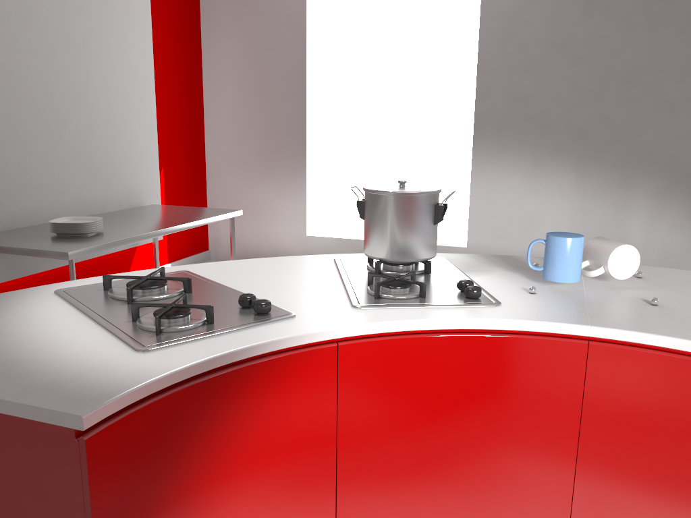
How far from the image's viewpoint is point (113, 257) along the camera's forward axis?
4418mm

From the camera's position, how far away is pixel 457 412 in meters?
1.14

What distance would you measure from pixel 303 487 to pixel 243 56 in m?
4.68

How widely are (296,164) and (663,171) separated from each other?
9.35 feet

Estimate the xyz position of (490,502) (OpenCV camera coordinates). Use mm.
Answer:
(285, 480, 1180)

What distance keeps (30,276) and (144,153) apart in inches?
43.7

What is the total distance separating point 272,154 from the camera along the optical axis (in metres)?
5.24

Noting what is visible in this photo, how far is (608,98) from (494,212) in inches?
45.0

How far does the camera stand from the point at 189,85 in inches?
203

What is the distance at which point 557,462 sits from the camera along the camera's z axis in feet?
3.74

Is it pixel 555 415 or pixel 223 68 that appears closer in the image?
pixel 555 415

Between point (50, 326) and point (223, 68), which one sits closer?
point (50, 326)

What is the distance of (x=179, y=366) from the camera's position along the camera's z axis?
0.87m

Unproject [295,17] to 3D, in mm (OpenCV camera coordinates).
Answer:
(-414, -1994, 4932)

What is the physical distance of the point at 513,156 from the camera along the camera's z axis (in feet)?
15.0

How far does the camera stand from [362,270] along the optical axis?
56.9 inches

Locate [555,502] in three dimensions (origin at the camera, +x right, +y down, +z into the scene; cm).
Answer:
(40, 47, 116)

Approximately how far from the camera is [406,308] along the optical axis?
3.81 feet

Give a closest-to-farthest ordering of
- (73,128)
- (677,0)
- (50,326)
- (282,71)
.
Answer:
(50,326)
(73,128)
(677,0)
(282,71)

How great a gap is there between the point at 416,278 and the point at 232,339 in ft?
1.77

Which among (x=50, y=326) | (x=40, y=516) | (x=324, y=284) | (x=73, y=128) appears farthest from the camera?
(x=73, y=128)

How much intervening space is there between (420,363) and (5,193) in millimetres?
2865

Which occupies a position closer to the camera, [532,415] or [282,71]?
[532,415]
